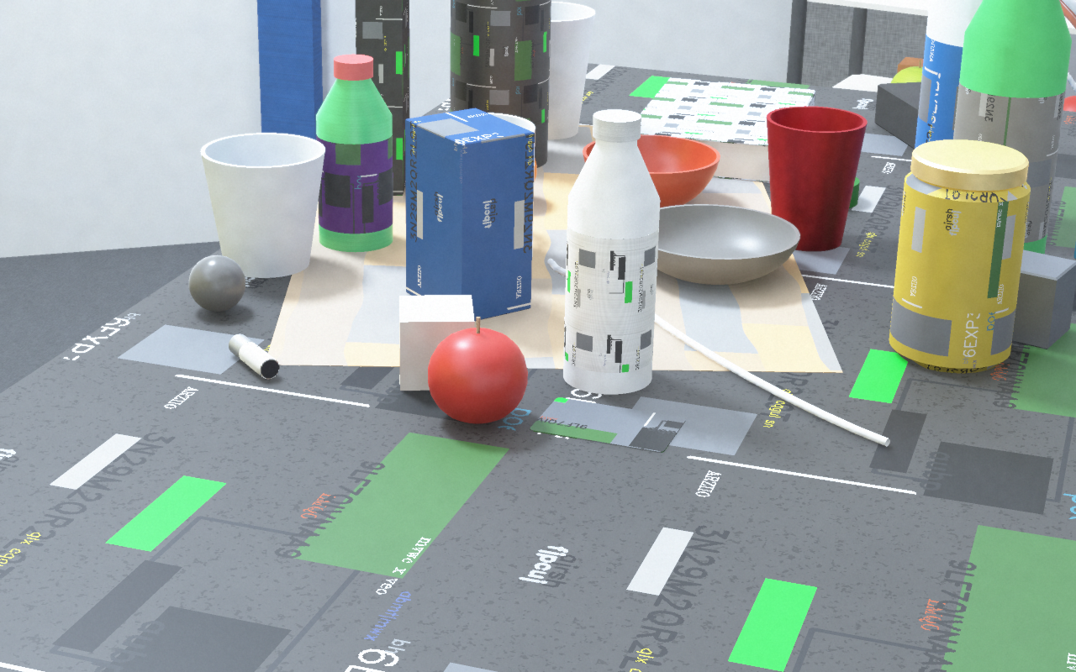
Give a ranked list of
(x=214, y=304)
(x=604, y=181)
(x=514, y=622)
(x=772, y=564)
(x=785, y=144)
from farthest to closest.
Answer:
1. (x=785, y=144)
2. (x=214, y=304)
3. (x=604, y=181)
4. (x=772, y=564)
5. (x=514, y=622)

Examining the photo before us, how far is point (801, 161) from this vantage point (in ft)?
4.77

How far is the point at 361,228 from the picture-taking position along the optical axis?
145.7 cm

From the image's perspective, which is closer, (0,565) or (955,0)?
(0,565)

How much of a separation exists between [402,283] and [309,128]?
2.64 meters

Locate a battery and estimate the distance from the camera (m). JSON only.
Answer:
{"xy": [254, 356], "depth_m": 1.234}

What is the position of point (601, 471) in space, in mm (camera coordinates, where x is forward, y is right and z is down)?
(1115, 37, 80)

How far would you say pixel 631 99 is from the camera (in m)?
1.91

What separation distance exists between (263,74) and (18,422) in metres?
2.89

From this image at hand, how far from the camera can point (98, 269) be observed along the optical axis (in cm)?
392.5

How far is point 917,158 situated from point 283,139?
48.7cm

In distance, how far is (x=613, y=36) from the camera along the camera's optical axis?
4200mm

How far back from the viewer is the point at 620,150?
1.18m

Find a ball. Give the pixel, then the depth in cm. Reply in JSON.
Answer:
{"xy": [217, 283], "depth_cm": 131.8}

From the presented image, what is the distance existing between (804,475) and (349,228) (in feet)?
1.59

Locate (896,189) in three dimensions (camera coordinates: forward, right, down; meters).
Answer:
(1.648, 0.312, -0.128)

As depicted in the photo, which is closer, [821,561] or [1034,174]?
[821,561]

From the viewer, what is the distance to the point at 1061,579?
1.00 meters

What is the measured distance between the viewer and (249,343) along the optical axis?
124.9 centimetres
